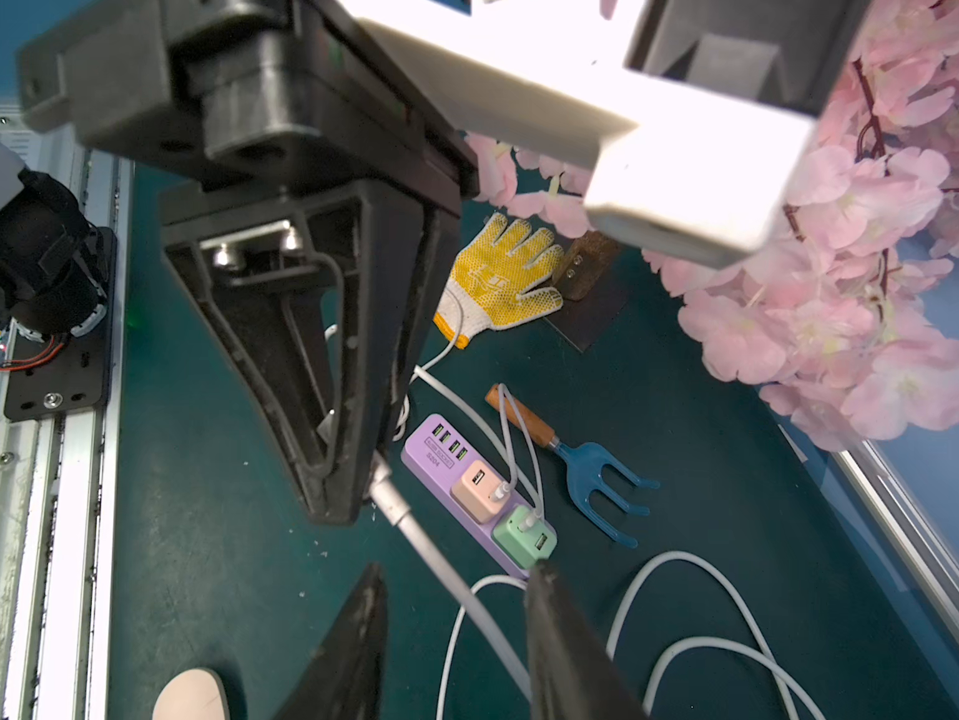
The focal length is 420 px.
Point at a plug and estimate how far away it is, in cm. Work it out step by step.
Location: (530, 545)
Endpoints: (507, 554), (543, 521)
Apparent size = sqrt((543 - 507)^2 + (554 - 521)^2) = 49 px
Actual size: about 4.0 cm
Distance from the camera = focal length * actual size / apparent size = 420 * 4.0 / 49 = 34.3 cm
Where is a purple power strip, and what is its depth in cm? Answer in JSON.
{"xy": [434, 464], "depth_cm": 39.8}
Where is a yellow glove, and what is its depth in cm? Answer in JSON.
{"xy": [505, 261], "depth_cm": 57.6}
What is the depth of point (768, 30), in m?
0.066
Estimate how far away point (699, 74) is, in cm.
6.8
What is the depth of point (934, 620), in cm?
43.5
